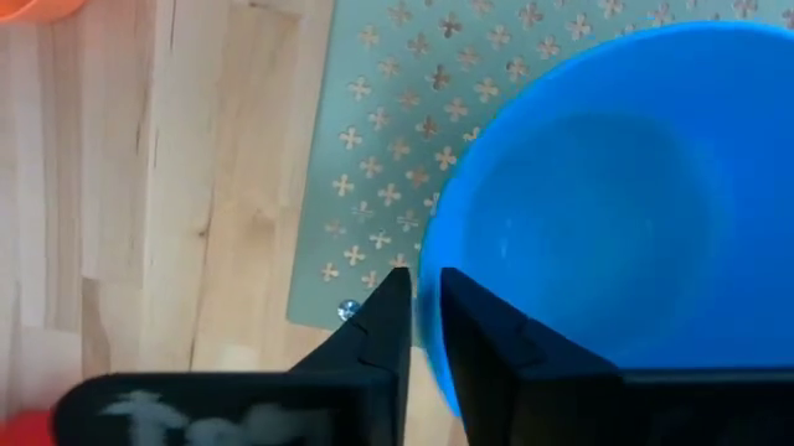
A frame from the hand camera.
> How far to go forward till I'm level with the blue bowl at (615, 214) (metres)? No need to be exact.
0.03 m
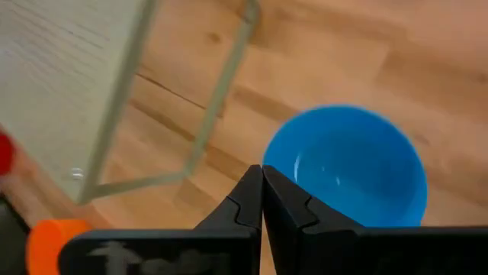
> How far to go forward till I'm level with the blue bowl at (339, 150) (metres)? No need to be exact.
0.11 m
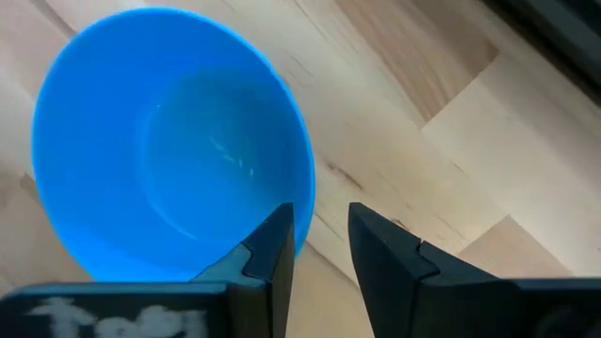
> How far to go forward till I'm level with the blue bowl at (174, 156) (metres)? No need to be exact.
0.06 m
